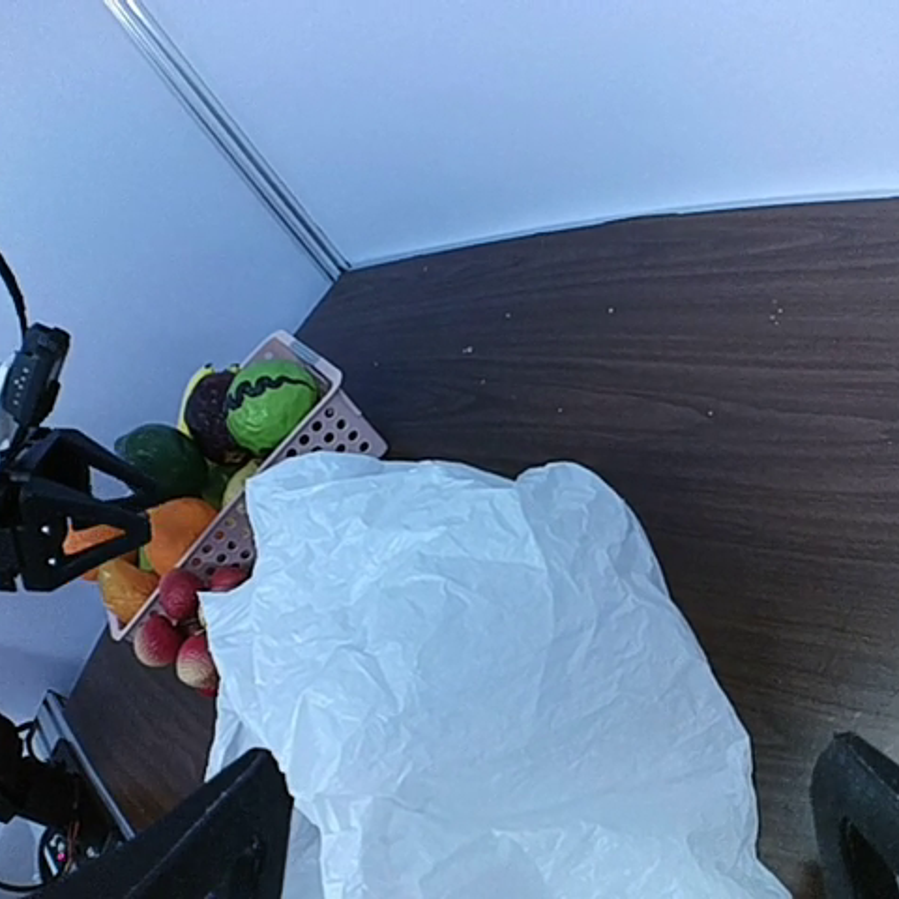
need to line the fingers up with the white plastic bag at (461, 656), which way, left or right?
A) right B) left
B)
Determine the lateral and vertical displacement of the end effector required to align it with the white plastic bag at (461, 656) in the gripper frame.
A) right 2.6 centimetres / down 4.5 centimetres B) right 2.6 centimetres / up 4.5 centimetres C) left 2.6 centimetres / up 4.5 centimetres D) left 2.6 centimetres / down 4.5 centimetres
D)
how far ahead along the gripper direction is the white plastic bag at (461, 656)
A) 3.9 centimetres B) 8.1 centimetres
B)
